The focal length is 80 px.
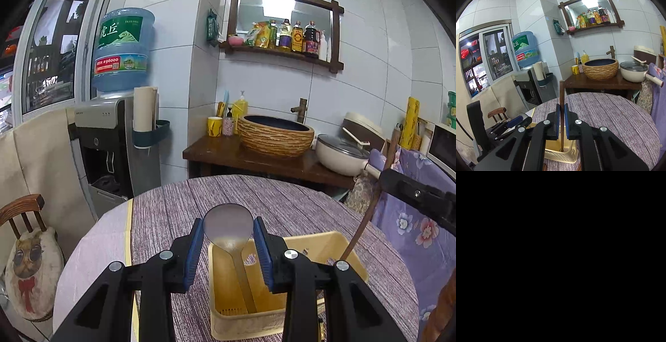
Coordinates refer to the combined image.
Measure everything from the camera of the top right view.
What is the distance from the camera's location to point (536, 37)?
0.81 meters

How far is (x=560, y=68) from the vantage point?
0.88m

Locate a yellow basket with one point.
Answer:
(561,156)

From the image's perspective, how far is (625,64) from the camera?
1.711 feet

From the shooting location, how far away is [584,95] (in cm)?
54.4

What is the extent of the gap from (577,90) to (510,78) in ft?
2.65

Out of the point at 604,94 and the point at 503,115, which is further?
the point at 503,115

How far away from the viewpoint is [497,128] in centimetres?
13.1

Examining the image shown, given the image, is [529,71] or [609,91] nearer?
[609,91]

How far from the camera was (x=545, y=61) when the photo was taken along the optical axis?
0.91m

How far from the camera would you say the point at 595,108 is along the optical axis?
40.6cm

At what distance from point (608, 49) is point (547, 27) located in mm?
755

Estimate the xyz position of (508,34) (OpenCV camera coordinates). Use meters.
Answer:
(-0.703, -0.689, 0.771)

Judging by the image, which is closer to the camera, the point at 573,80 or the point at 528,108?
the point at 573,80

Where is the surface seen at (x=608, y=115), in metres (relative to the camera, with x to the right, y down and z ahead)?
(0.227, 0.146, 0.328)

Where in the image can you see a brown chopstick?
(561, 92)

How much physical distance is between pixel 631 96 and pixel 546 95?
0.88 meters

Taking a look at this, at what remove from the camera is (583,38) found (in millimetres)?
913

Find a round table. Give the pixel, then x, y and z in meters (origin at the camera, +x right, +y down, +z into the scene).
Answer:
(608, 116), at (0.227, 0.147, 0.325)

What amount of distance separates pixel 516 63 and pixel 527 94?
444mm

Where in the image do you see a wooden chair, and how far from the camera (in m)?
(497, 112), 0.610 m
